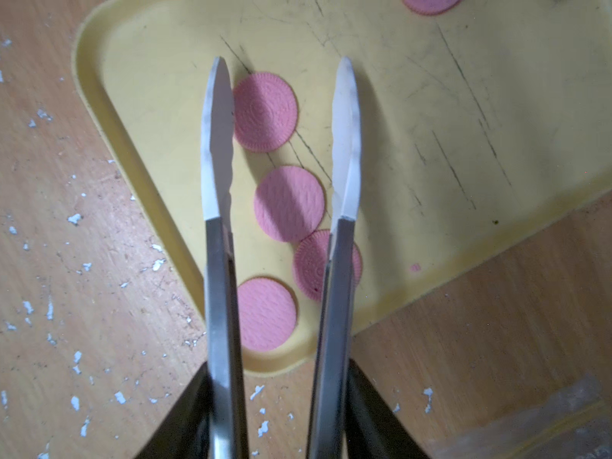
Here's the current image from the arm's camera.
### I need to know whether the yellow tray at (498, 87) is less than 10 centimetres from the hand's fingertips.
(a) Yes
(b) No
b

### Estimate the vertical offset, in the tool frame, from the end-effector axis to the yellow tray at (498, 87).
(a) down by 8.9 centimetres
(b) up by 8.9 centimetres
b

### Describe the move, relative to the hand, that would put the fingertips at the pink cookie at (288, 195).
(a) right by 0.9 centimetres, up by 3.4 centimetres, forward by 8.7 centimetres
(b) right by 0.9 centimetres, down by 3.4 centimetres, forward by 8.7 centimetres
a

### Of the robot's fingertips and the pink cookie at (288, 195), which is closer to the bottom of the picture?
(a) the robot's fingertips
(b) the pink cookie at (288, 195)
a

